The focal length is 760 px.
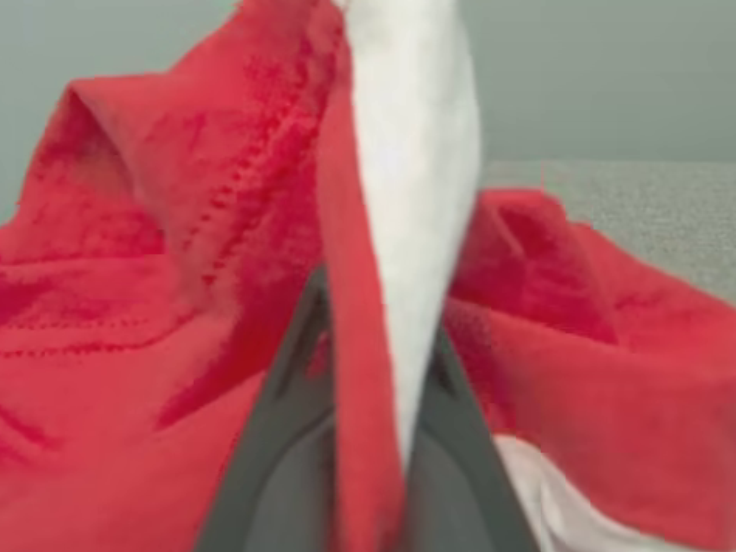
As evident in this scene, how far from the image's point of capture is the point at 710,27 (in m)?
0.494

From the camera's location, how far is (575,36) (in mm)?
513

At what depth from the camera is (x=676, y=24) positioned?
1.628ft

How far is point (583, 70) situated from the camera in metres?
0.534

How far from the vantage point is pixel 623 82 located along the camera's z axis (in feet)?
1.762

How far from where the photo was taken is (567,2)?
1.624 ft

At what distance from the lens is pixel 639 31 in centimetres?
50.4

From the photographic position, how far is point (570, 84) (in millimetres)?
543
